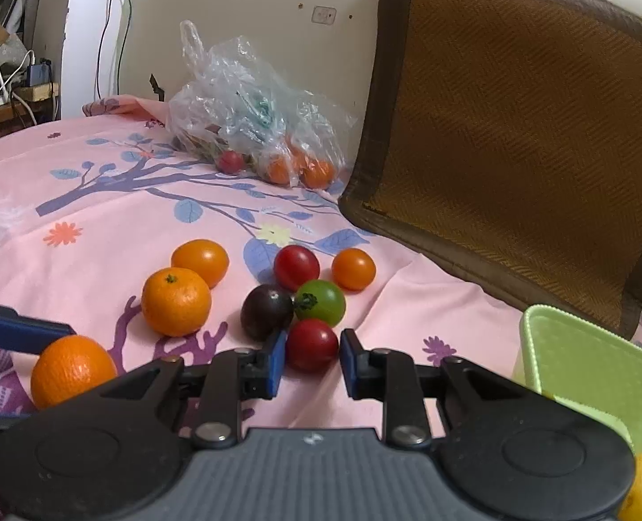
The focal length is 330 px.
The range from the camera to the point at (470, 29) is 249 millimetres.
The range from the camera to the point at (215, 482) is 42 millimetres.
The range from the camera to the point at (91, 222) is 216 millimetres.
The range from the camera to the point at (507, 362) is 191 millimetres.
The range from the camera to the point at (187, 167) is 347 millimetres.
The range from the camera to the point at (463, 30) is 253 millimetres.
